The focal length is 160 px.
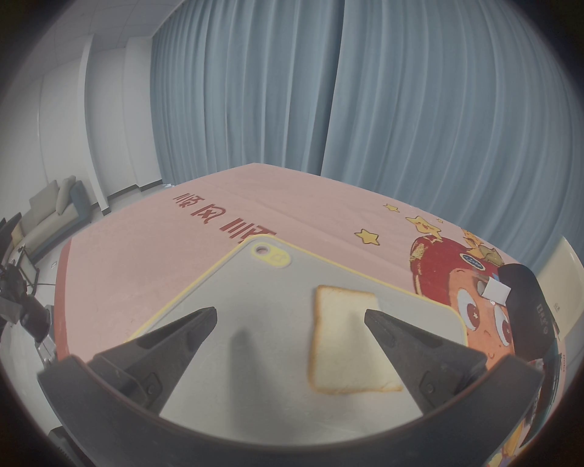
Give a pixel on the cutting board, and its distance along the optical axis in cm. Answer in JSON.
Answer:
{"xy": [243, 303], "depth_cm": 11.5}

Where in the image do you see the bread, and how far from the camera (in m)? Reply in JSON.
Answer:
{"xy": [348, 341], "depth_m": 0.096}

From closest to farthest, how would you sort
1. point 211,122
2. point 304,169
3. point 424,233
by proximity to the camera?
1. point 424,233
2. point 304,169
3. point 211,122

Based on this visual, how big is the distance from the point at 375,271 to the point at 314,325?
0.305 feet

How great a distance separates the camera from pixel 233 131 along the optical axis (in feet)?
3.58

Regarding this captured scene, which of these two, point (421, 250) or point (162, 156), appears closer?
point (421, 250)

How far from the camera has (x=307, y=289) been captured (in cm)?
13.1

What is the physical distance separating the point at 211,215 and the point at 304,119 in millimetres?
850

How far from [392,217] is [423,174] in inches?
24.29

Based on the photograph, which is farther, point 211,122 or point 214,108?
point 211,122

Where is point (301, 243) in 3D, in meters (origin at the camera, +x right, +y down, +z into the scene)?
(0.011, 0.010, 0.186)

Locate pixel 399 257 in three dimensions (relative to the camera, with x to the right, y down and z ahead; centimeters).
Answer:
(13.7, 2.9, 17.7)

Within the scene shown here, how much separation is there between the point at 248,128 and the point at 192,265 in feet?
3.96

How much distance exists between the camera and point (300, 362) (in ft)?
0.28

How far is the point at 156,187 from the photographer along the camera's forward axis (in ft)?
7.91

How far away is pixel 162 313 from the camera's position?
0.317 ft

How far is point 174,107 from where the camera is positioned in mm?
1276

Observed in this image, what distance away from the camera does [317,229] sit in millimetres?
211

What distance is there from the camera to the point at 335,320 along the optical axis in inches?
4.31
